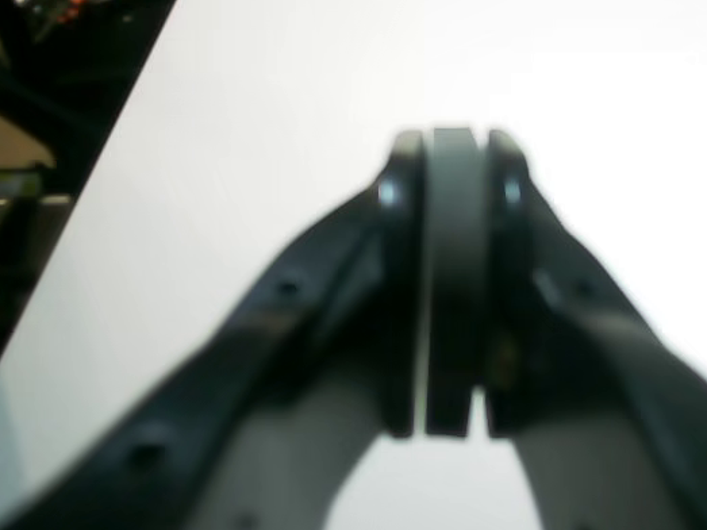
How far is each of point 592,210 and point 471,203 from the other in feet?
0.634

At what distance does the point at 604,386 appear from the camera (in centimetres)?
7.1

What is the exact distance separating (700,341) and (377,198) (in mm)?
173

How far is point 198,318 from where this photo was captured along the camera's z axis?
357 millimetres

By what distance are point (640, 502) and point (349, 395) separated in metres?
0.038

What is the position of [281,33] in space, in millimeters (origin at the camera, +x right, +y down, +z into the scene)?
(-42, -140, 442)

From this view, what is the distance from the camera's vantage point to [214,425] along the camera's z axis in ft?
0.220

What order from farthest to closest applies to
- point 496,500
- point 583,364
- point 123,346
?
point 123,346
point 496,500
point 583,364

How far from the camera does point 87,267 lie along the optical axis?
0.422 meters

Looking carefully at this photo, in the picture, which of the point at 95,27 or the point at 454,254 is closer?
the point at 454,254

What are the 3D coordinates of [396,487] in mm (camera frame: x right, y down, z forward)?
(16, 78, 264)

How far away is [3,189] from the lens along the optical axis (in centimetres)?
68.7

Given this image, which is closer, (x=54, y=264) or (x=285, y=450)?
(x=285, y=450)

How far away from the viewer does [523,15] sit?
0.343 m

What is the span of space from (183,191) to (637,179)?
0.246 meters

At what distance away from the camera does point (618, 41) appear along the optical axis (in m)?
0.305

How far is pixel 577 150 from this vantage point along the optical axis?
0.949 ft

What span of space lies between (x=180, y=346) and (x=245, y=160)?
0.348 ft

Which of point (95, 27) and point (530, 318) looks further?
point (95, 27)

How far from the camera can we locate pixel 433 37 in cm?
36.9

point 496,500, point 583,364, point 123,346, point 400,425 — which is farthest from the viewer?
point 123,346

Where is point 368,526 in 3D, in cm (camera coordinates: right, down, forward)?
(0.6, 9.1, 26.3)

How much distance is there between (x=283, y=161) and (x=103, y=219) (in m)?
0.122
